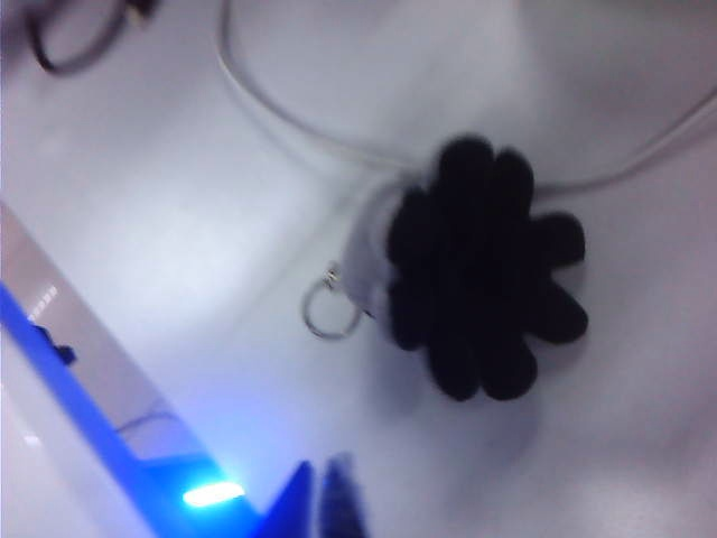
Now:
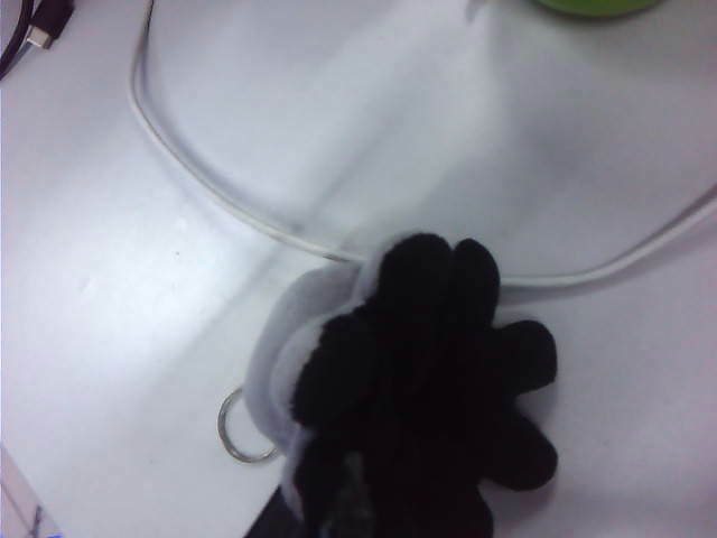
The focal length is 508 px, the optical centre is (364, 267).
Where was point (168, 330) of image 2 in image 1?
[259, 245]
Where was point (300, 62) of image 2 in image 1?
[359, 21]
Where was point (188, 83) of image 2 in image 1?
[264, 46]
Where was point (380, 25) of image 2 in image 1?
out of view
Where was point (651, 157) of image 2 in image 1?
[655, 78]
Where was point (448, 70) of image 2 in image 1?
[485, 19]
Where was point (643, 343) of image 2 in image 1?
[651, 224]
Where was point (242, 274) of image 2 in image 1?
[318, 196]
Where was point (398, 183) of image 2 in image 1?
[445, 113]
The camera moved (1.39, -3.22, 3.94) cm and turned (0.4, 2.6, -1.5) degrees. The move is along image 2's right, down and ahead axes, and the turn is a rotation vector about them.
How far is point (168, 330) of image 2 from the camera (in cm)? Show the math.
Match in image 1: (259, 245)
Lens distortion: small
With the camera's turn undone = (259, 245) rotated by (-0.4, -2.6, 1.5) degrees = (235, 245)
Shift in y = 245 − 330 = -85 px
Pixels from centre = 245 − 267 = -22 px
Depth = (focal length × move down − pixels from centre × move ahead) / shift = (508 × (-3.22) − (-22) × 3.94) / (-85) = (-1635.76 − (-86.68)) / (-85) = -1549.08 / (-85) = 18.2 cm
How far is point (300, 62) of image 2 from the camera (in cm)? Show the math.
Match in image 1: (359, 21)
Lens distortion: small
With the camera's turn undone = (359, 21) rotated by (-0.4, -2.6, 1.5) degrees = (342, 25)
Shift in x = 342 − 300 = 42 px
Pixels from centre = 342 − 364 = -22 px
Depth = (focal length × move right − pixels from centre × move ahead) / shift = (508 × 1.39 − (-22) × 3.94) / 42 = (706.12 − (-86.68)) / 42 = 792.8 / 42 = 18.9 cm
